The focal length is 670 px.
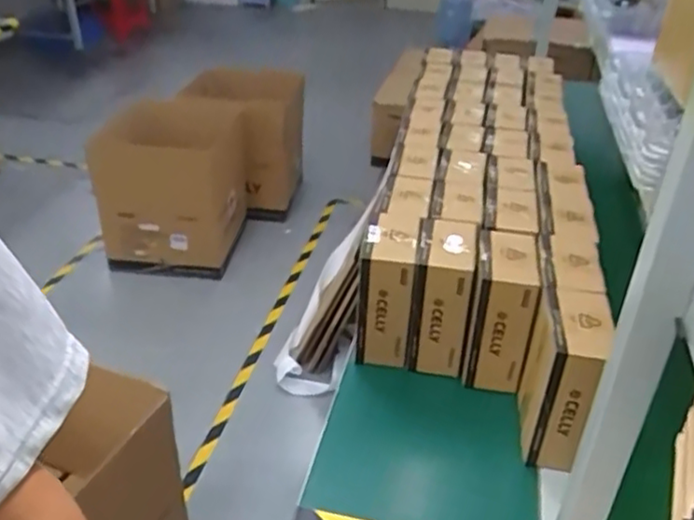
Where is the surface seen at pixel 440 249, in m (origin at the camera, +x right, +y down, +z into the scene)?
(0.149, -0.017, 1.065)

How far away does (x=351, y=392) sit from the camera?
3.707 ft

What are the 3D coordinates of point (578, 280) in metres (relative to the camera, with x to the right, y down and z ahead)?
(0.337, 0.029, 0.973)

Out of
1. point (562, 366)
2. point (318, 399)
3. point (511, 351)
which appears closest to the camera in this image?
point (562, 366)

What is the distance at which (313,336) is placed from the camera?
97.44 inches

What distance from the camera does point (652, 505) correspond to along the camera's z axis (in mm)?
671

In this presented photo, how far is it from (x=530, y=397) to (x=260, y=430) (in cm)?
129.1

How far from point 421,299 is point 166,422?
65.5 centimetres

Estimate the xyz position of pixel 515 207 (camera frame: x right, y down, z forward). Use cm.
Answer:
(30.6, -9.6, 121.9)

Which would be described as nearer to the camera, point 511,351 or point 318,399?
point 511,351

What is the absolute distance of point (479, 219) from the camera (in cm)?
116.5

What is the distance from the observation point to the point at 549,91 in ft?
5.887

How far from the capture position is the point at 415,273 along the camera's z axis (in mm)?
1023

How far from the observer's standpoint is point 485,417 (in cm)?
107.5

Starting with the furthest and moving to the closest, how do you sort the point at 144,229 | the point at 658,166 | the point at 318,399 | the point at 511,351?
1. the point at 144,229
2. the point at 318,399
3. the point at 511,351
4. the point at 658,166

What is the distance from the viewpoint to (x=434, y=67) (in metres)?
2.301

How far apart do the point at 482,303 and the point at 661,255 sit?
1.140ft

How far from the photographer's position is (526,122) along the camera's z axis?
1558mm

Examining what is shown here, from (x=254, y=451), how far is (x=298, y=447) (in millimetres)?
134

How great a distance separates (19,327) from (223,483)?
1627 millimetres

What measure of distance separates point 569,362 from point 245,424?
1.481m

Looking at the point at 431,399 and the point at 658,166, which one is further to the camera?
the point at 431,399

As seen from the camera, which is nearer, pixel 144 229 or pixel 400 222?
pixel 400 222
